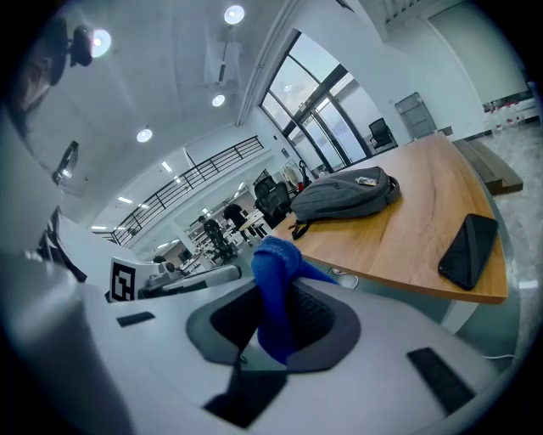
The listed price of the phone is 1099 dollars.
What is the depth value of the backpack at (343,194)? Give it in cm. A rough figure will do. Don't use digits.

Forty-one centimetres.

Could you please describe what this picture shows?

This is a tilted fisheye view of a bright, open office, with a gripper holding something blue and soft near a wooden table that has a grey backpack and a black phone on it.

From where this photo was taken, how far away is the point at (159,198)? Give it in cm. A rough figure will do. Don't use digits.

Four hundred nine centimetres.

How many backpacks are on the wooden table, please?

There is one backpack on the table.

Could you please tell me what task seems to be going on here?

The gripper seems to be picking up or moving a soft blue item, possibly a cloth.

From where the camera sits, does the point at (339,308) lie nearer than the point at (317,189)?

Yes.

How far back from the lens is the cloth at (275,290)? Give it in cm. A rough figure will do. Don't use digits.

Nine centimetres.

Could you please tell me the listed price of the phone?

1099 dollars.

